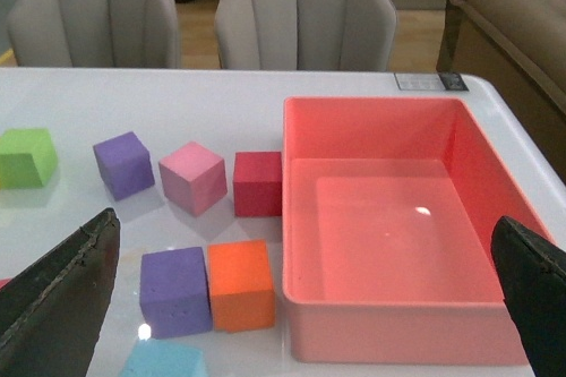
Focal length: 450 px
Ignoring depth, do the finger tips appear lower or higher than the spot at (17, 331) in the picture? Higher
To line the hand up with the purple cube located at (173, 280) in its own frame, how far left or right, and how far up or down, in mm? Left by 99 millimetres, then down by 272 millimetres
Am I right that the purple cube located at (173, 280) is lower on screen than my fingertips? Yes
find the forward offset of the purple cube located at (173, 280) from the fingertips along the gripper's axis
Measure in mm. Around 223 millimetres
